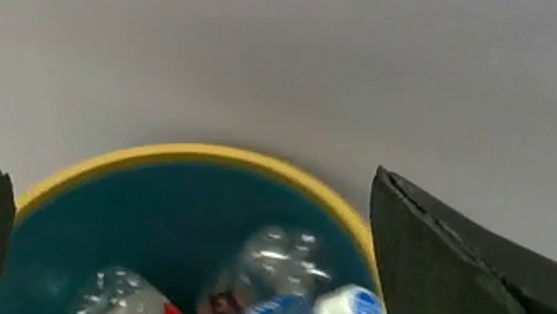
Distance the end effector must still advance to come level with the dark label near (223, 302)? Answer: 0.096 meters
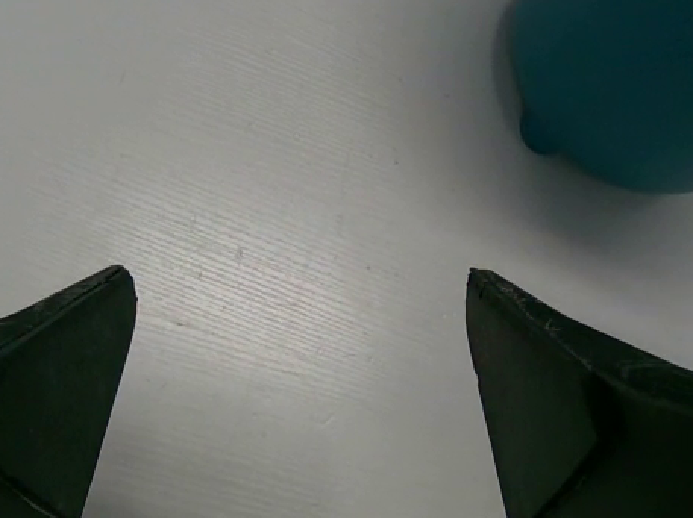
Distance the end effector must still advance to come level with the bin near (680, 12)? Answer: 0.168 meters
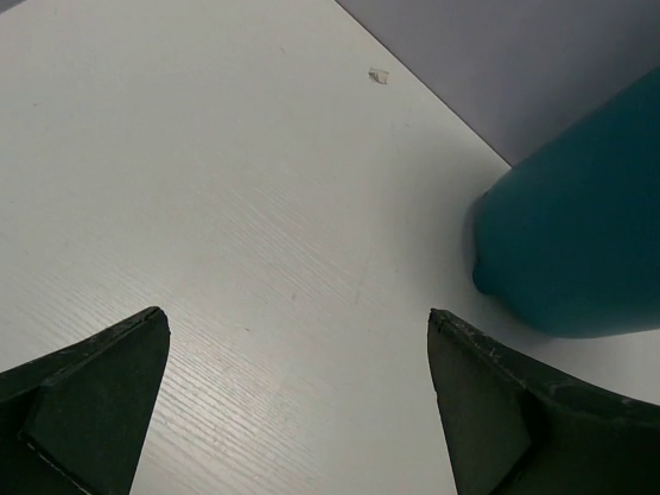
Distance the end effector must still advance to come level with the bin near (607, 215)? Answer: 0.184 meters
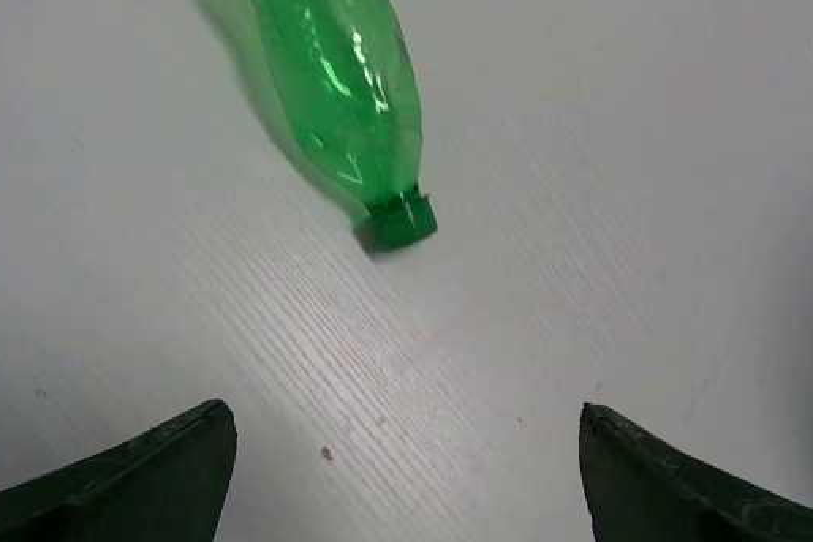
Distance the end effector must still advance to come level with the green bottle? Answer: 0.171 meters
